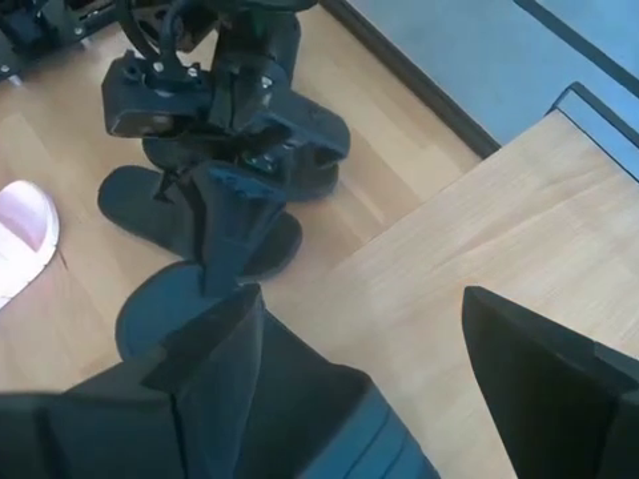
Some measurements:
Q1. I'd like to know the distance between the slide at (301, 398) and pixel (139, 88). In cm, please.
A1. 20.2 centimetres.

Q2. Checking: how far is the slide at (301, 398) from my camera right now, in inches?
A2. 10.4 inches.

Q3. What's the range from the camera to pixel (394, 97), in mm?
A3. 581 millimetres.

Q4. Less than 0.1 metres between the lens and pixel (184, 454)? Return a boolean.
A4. True

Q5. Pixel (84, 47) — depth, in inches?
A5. 24.3 inches.

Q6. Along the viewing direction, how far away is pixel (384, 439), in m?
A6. 0.245 metres.

